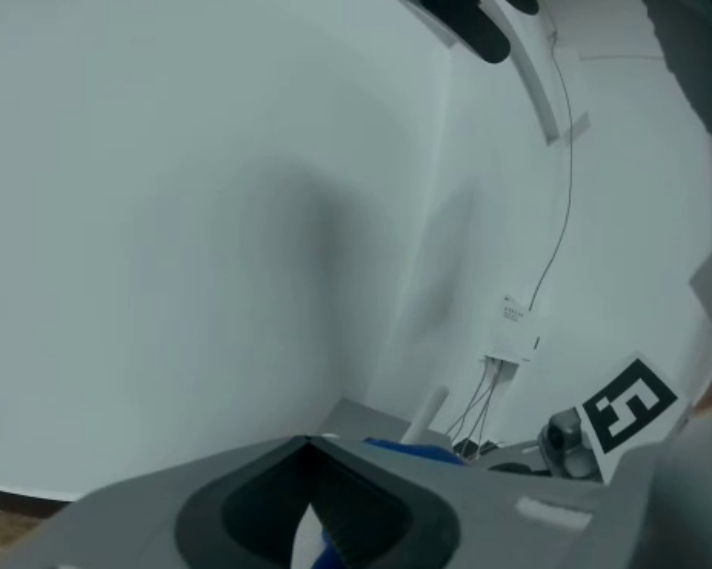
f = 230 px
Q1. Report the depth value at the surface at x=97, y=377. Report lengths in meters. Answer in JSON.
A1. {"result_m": 0.183}

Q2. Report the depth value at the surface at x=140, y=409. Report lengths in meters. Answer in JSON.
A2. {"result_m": 0.225}

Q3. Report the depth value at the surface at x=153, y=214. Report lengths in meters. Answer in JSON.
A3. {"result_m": 0.229}

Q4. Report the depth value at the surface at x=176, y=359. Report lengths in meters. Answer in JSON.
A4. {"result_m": 0.263}

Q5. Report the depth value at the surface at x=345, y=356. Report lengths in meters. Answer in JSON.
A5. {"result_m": 0.472}

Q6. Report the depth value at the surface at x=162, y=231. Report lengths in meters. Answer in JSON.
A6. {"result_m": 0.239}

